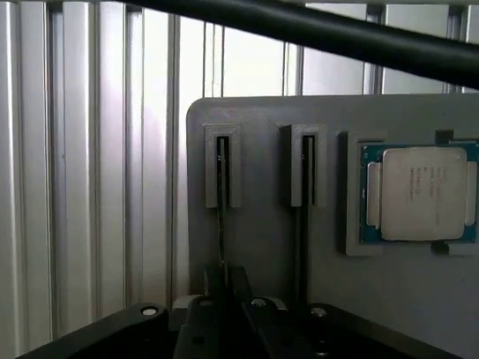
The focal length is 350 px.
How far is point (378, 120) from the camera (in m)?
0.165
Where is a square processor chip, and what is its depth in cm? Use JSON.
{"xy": [419, 189], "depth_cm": 15.4}
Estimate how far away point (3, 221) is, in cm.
18.2
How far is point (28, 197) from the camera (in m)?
0.181
